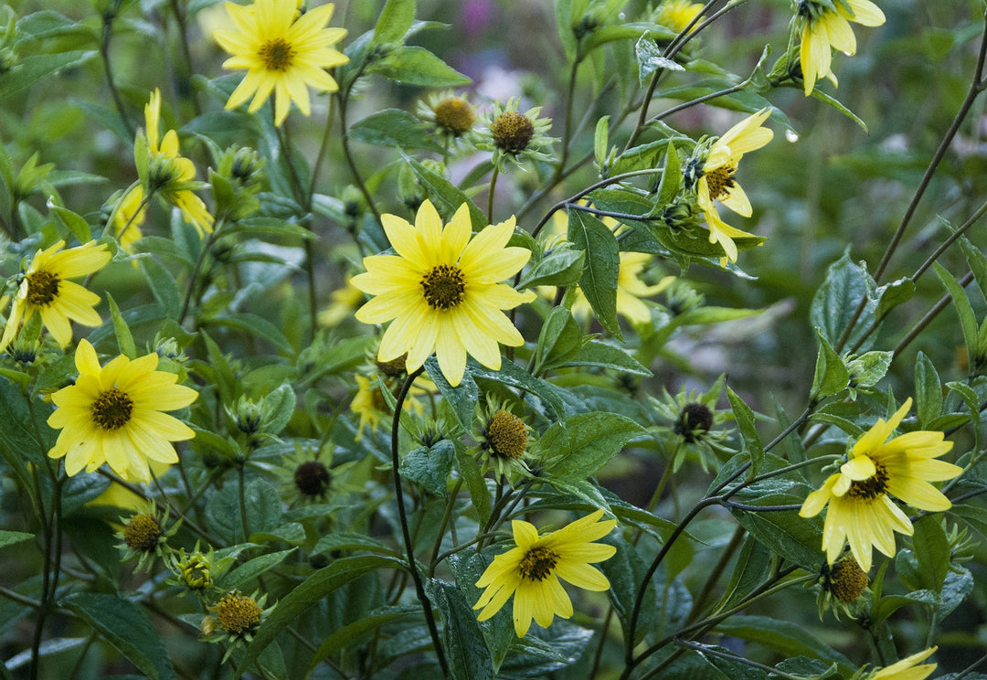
The photo places the green leaf near (309, 598) at a depth of 562 mm.
